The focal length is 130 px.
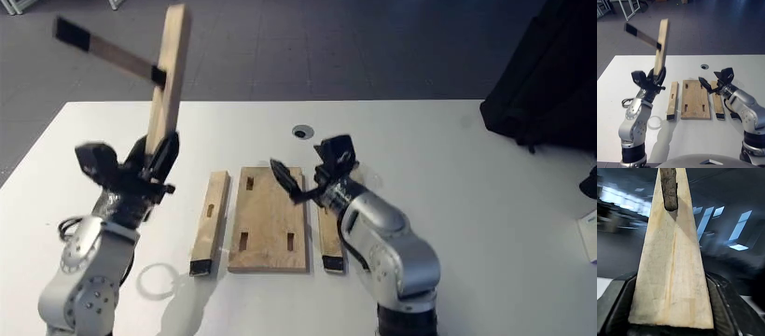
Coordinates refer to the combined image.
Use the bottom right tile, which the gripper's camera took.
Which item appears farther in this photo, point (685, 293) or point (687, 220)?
point (687, 220)

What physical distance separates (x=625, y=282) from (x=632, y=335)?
26 mm

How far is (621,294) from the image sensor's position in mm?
60

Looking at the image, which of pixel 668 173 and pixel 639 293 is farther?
pixel 668 173

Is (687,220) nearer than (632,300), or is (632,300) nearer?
(632,300)

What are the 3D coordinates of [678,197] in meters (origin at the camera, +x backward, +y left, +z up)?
(-0.118, 0.002, 0.045)

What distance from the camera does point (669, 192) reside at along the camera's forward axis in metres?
0.104

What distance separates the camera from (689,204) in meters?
0.113

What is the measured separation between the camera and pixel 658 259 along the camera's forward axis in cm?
8.2

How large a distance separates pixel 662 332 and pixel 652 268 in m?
0.035

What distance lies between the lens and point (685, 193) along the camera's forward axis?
12.7cm

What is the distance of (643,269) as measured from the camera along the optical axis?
0.253 feet

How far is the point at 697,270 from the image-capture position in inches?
3.12

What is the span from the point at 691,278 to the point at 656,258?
0.025 metres

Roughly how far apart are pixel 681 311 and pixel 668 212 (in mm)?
74

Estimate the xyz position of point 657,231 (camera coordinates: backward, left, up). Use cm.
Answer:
(-9.6, 1.7, 1.4)

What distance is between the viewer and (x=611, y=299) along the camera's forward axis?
57 millimetres

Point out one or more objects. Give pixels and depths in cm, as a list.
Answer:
- leg (671,274): 7.7 cm
